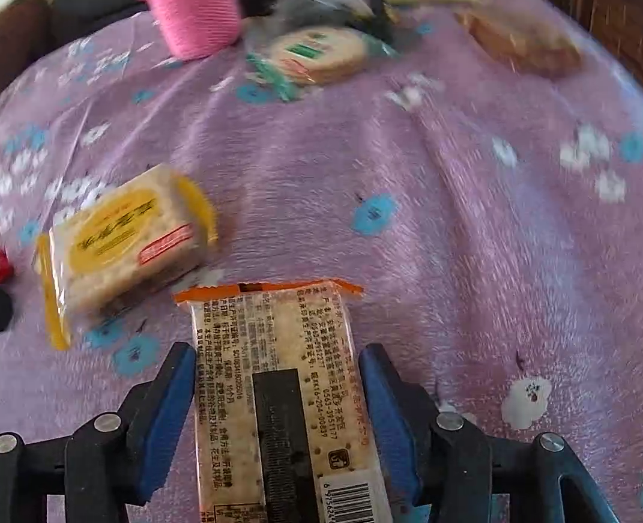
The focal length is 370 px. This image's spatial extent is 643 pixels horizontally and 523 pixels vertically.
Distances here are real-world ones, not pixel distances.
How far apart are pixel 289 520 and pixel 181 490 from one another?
5.1 centimetres

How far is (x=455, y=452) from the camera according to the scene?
0.225ft

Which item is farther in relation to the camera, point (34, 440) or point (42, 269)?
point (42, 269)

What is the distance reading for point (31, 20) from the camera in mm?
1008

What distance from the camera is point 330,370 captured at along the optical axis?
112 millimetres

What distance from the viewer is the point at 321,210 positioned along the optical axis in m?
0.175

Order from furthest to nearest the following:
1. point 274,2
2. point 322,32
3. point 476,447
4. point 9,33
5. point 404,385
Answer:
point 9,33 > point 274,2 > point 322,32 > point 404,385 > point 476,447

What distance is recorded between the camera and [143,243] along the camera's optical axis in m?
0.155

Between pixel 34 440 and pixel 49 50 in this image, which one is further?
pixel 49 50

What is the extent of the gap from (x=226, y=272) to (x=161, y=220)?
0.133 ft

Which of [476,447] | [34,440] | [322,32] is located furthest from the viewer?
[322,32]

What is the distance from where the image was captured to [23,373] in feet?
0.461

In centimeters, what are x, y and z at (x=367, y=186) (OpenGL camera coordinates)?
(2.3, 3.7, -17.8)

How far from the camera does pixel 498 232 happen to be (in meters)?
0.151

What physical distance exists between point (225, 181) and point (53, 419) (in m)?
0.154

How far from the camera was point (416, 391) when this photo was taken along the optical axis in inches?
3.65

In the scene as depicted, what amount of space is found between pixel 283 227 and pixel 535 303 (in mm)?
117

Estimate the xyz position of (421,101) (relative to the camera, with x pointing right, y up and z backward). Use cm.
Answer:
(6.5, 9.8, -20.9)

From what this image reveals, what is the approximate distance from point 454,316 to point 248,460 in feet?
0.295

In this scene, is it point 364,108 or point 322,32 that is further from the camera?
point 322,32

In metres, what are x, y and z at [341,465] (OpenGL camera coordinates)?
(0.007, -0.059, -0.095)

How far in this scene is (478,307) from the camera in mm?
135

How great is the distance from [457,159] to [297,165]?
0.280 ft
